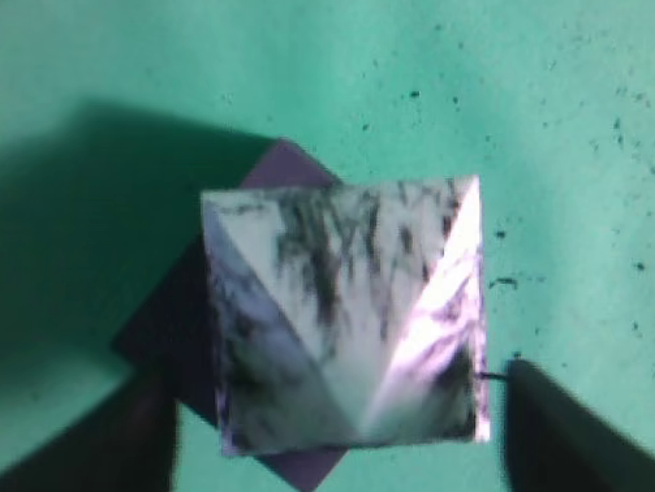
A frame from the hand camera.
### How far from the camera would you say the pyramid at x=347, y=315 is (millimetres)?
122 millimetres

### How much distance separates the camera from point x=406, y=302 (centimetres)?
12.2 centimetres

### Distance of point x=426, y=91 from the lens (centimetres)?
20.3 centimetres

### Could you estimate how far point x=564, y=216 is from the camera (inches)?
8.2 inches

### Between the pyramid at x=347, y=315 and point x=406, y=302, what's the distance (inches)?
0.5 inches

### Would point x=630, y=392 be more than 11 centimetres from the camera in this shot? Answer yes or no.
yes

